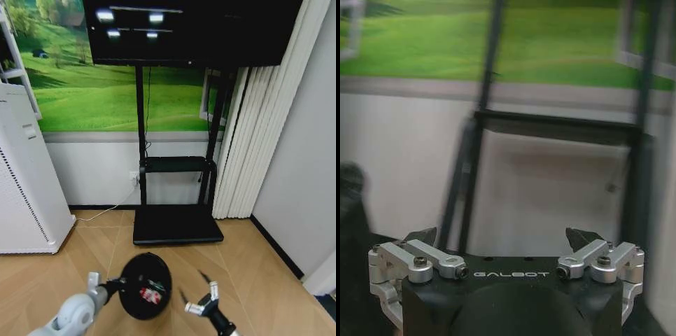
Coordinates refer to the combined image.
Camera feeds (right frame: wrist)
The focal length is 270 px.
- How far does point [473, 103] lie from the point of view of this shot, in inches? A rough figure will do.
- Somewhere near 44 in.
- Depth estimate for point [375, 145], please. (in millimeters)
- Approximately 1223 mm.
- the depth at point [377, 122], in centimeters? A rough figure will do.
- About 123 cm from the camera.
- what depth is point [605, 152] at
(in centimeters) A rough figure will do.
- Point [605, 152] sits about 101 cm away.
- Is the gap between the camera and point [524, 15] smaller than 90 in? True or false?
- True.
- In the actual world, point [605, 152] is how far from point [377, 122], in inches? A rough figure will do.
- About 39 in, straight-line.
